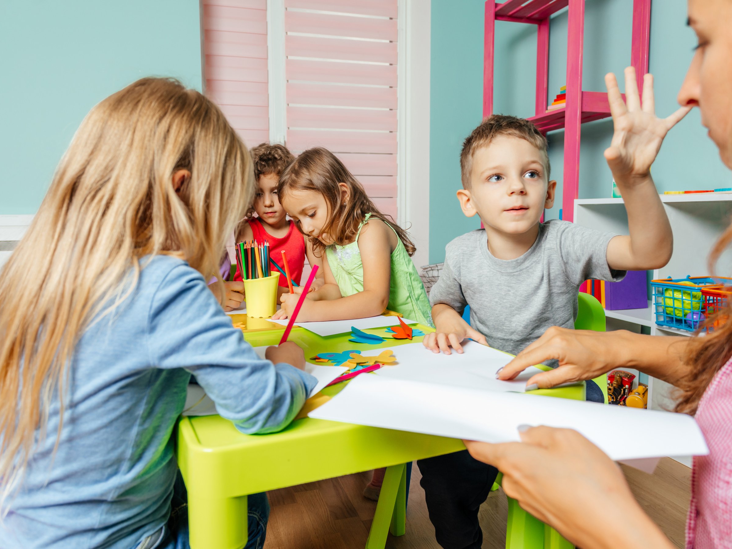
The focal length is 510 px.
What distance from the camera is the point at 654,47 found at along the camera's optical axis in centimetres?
211

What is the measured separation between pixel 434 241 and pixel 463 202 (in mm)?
2114

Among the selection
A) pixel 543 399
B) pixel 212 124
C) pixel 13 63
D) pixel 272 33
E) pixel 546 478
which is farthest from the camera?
pixel 272 33

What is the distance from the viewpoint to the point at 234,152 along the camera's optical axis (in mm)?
661

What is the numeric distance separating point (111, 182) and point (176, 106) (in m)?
0.12

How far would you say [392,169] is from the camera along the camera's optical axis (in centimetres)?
327

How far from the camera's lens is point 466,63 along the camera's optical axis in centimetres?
323

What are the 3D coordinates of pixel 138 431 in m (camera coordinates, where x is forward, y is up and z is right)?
(0.55, -0.17, -0.25)

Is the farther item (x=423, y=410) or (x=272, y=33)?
(x=272, y=33)

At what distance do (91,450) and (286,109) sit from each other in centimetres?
277

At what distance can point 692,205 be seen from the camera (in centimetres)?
177

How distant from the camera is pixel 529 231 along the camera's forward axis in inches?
44.2

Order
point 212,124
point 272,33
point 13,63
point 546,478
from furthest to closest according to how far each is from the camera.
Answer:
point 272,33, point 13,63, point 212,124, point 546,478

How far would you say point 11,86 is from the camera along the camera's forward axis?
8.19 ft

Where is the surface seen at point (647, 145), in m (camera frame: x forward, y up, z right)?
(0.72, 0.18, 0.39)

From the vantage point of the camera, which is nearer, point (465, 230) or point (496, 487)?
point (496, 487)

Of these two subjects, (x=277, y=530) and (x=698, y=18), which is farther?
(x=277, y=530)

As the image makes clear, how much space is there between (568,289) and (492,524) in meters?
0.64

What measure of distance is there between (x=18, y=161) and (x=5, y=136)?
13cm

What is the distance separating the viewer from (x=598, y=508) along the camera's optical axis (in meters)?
0.39

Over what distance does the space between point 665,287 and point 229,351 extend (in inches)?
64.0

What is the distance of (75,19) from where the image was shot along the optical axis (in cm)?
253

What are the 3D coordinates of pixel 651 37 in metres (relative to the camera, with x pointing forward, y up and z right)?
(2.13, 0.97, 1.16)
